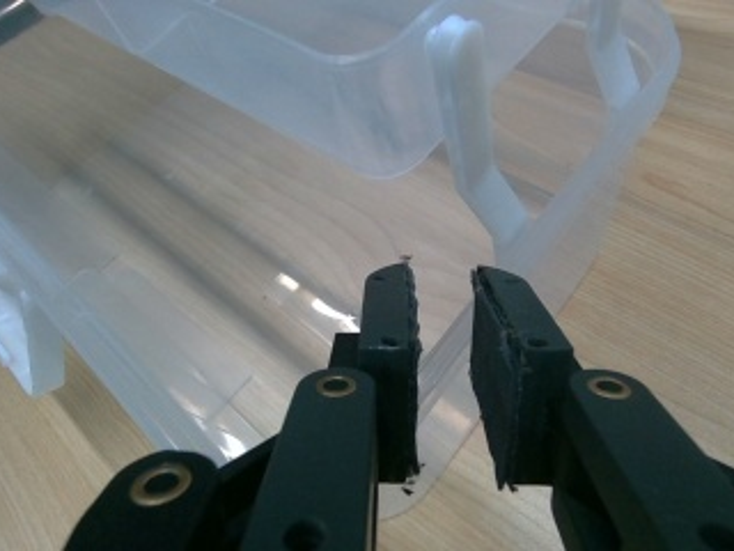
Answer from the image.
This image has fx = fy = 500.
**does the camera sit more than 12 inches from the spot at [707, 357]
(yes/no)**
No.

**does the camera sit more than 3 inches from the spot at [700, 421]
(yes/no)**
Yes.

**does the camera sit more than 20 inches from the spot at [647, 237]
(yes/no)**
No.

